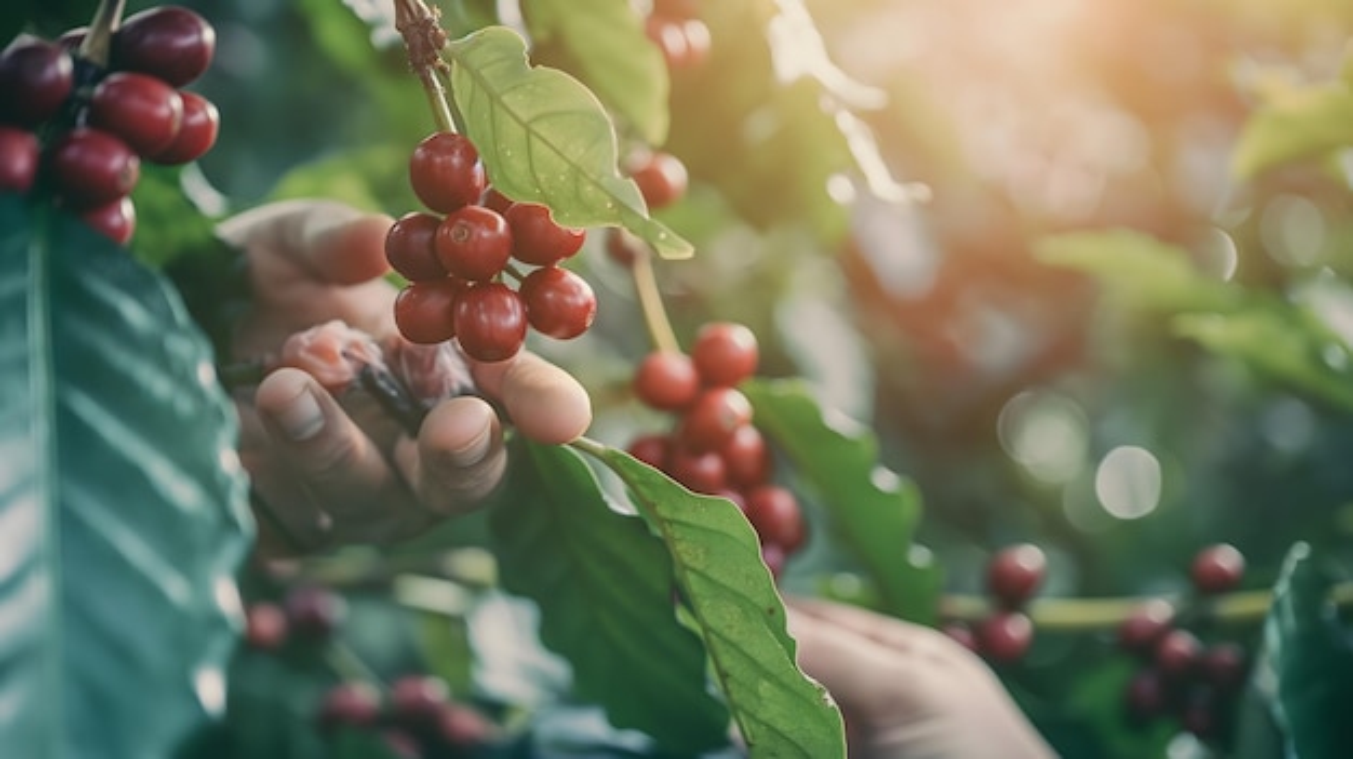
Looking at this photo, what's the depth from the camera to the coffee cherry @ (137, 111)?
35.9 centimeters

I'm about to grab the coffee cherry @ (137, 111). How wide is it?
1.2 centimeters

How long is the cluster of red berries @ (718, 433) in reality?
5.5 centimeters

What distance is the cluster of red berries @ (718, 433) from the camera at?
48.2 centimeters

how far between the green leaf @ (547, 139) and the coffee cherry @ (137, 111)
7.0 centimeters

